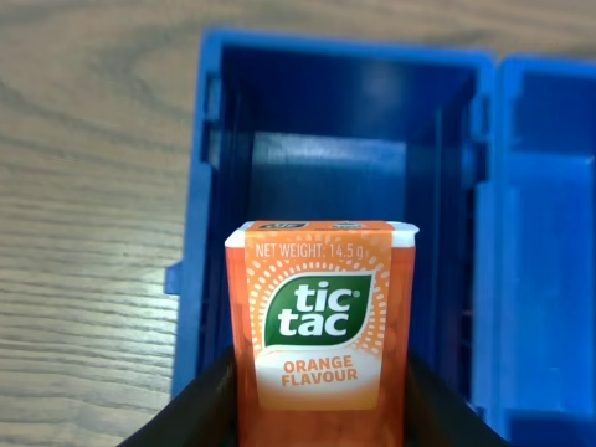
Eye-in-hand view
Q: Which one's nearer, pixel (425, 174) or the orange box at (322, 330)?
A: The orange box at (322, 330)
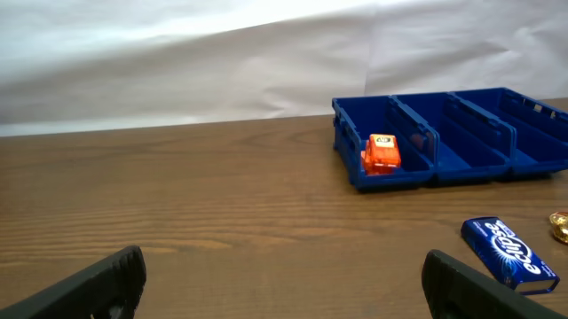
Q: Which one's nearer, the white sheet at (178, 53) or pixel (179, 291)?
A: Pixel (179, 291)
